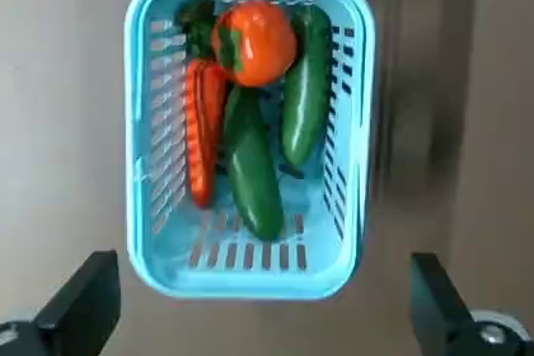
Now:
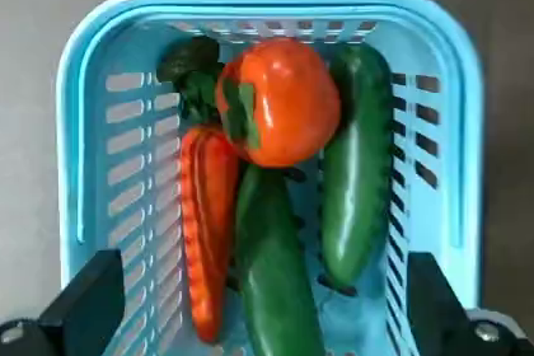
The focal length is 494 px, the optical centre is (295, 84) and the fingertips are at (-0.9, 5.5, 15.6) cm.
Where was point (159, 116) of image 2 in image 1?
[176, 49]
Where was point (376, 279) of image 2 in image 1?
[318, 166]
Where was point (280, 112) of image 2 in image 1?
[257, 49]
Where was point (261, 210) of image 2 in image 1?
[241, 116]
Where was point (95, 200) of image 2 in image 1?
[145, 97]
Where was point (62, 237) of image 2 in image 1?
[128, 117]
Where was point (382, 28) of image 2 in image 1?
out of view
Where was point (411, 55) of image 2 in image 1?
[340, 14]
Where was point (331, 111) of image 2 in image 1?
[290, 49]
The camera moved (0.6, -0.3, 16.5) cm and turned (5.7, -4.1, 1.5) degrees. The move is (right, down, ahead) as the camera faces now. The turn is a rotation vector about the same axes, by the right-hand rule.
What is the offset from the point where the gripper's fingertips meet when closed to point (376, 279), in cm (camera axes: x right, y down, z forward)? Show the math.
In image 1: (318, 166)
Lens distortion: small
Without the rotation = (318, 166) rotated by (-5.7, 4.1, -1.5) degrees = (357, 217)
Parallax in y = 217 − 279 = -62 px
Pixels from centre = 217 − 84 = 133 px
Depth = (focal length × move down − pixels from centre × move ahead) / parallax = (494 × (-0.3) − 133 × 16.5) / (-62) = (-148.2 − 2194.5) / (-62) = -2342.7 / (-62) = 37.8 cm
Right of the camera = (x − centre x) × depth / focal length = (376 − 295) × 37.8 / 494 = 6.2 cm
Down from the camera = (y − centre y) × depth / focal length = (279 − 84) × 37.8 / 494 = 14.9 cm
From the fingertips = (right, down, depth) − fingertips = (6.2, 14.9, 37.8) − (-0.9, 5.5, 15.6) = (7.1, 9.4, 22.2) cm
Between the fingers? no
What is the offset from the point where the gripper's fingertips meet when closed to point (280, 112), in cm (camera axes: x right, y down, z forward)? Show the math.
In image 1: (257, 49)
Lens distortion: small
Without the rotation = (257, 49) rotated by (-5.7, 4.1, -1.5) degrees = (292, 99)
Parallax in y = 99 − 112 = -13 px
Pixels from centre = 99 − 84 = 15 px
Depth = (focal length × move down − pixels from centre × move ahead) / parallax = (494 × (-0.3) − 15 × 16.5) / (-13) = (-148.2 − 247.5) / (-13) = -395.7 / (-13) = 30.4 cm
Right of the camera = (x − centre x) × depth / focal length = (280 − 295) × 30.4 / 494 = -0.9 cm
Down from the camera = (y − centre y) × depth / focal length = (112 − 84) × 30.4 / 494 = 1.7 cm
From the fingertips = (right, down, depth) − fingertips = (-0.9, 1.7, 30.4) − (-0.9, 5.5, 15.6) = (0.0, -3.8, 14.8) cm
Between the fingers? no
